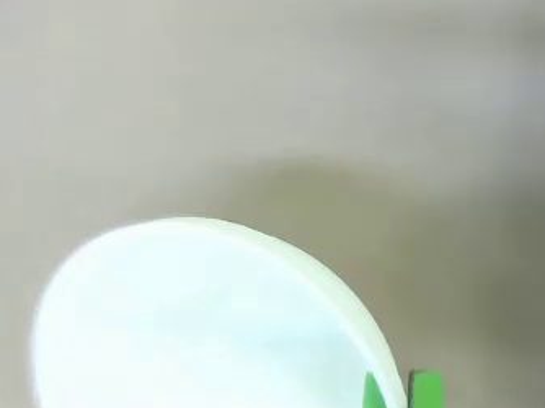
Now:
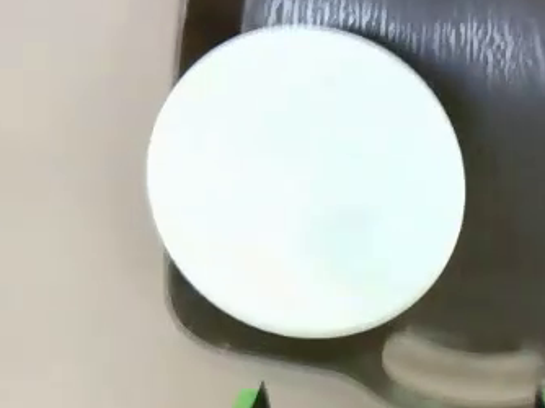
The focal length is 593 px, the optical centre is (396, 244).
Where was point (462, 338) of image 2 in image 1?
out of view
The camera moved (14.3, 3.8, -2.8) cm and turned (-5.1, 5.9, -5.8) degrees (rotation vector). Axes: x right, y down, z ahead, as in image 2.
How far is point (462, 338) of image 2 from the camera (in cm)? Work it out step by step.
Same point in image 1: out of view, so can't triangulate
Estimated depth ≈ 28.4 cm
